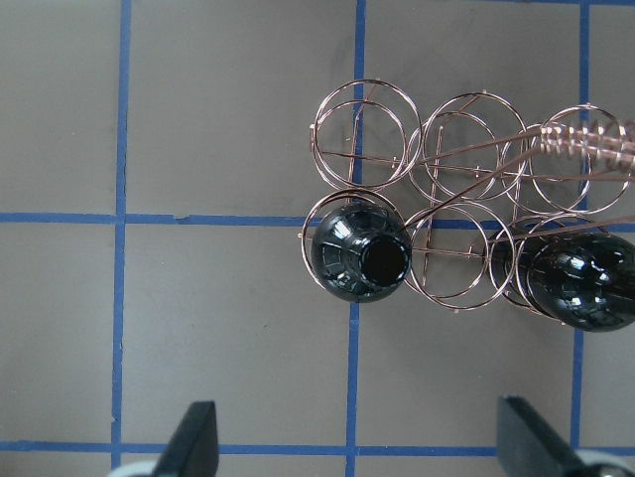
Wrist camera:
[request] Please give distance of the surface at (229, 367) from the surface at (526, 257).
[reply] 304 mm
[request] Guess how far the surface at (538, 438) is from the lens.
[reply] 119 mm
[request] How far does the camera sit from the surface at (589, 151)?
[reply] 161 mm
[request] depth of the surface at (526, 257)
[reply] 369 mm
[request] What is the depth value of the surface at (229, 367)?
[reply] 474 mm
[request] Find the distance between the surface at (552, 246) and the camera.
[reply] 348 mm
[request] Quick check: how far is the surface at (552, 246) from the surface at (497, 234)?
[reply] 118 mm
